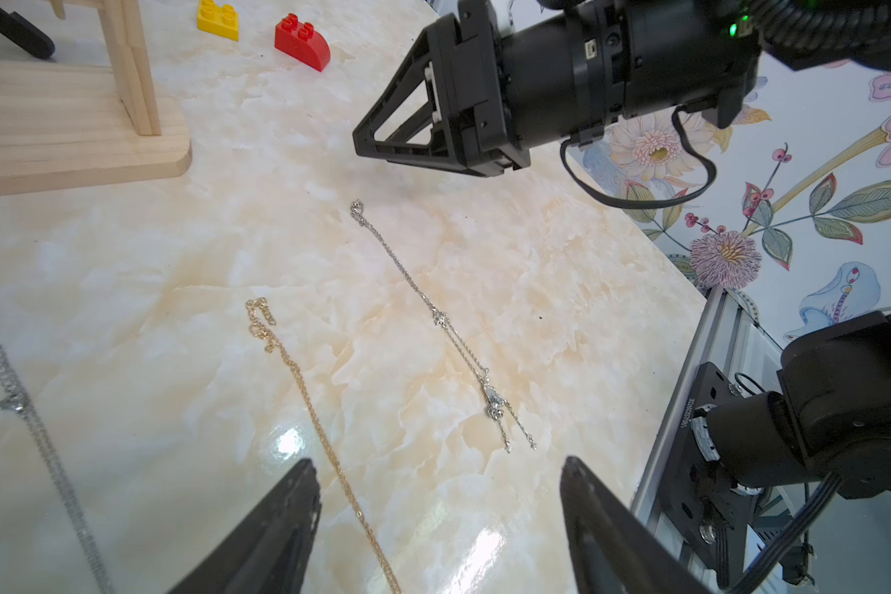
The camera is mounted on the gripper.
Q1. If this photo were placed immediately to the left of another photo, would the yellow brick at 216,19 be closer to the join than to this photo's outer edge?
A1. No.

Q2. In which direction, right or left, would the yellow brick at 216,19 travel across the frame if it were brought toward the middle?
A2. Right.

